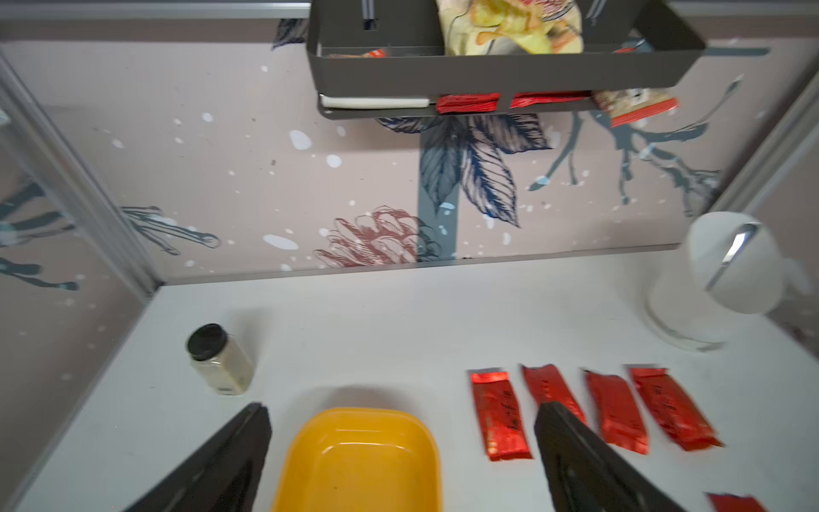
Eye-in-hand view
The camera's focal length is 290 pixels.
Is the storage box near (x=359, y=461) found on the right side of the jaws from the camera's view?

nope

Please report the up or down distance, in the wrist camera image, between the gripper's pointing line and the storage box.

28.0 cm down

How far is it, along the gripper's heading, from the fingertips to the storage box?

13.9 cm

